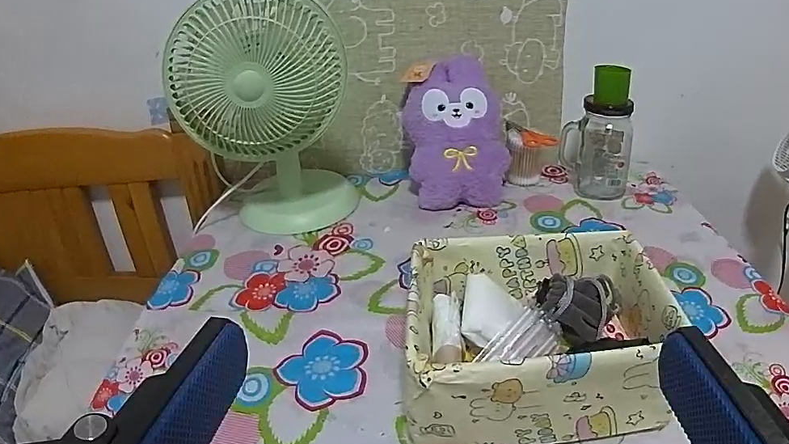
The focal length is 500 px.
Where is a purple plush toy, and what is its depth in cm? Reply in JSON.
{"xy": [451, 116], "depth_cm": 67.3}
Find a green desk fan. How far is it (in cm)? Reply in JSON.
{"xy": [253, 61], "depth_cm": 48.8}
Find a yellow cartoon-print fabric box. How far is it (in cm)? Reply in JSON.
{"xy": [536, 401], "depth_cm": 29.6}
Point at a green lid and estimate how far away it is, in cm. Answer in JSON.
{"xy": [608, 77], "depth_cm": 64.0}
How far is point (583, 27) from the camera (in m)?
0.737
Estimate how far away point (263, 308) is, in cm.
48.0
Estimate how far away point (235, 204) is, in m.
0.698
